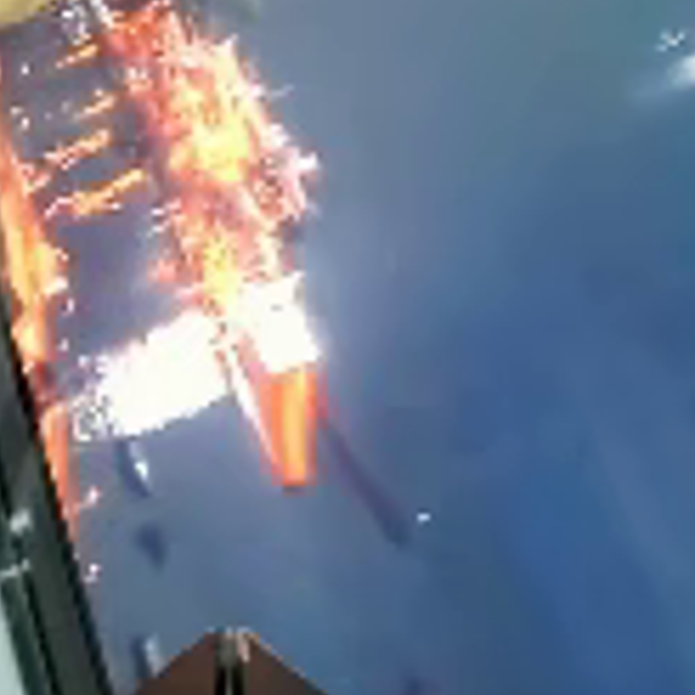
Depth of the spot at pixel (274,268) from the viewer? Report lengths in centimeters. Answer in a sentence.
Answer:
The spot at pixel (274,268) has a depth from the camera of 47.7 cm.
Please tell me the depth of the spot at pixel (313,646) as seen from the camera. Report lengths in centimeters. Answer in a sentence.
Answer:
From the viewpoint of this photo, the spot at pixel (313,646) is 42.0 cm away.
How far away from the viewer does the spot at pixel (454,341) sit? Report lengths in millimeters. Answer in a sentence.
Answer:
From the viewpoint of this photo, the spot at pixel (454,341) is 451 mm away.
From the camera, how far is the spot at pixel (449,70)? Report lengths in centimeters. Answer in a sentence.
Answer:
The camera is separated from the spot at pixel (449,70) by 49.2 cm.
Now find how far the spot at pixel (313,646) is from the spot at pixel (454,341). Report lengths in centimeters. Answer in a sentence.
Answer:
The spot at pixel (454,341) and the spot at pixel (313,646) sit about 11.5 cm from each other.
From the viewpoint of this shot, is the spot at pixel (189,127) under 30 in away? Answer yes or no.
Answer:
yes
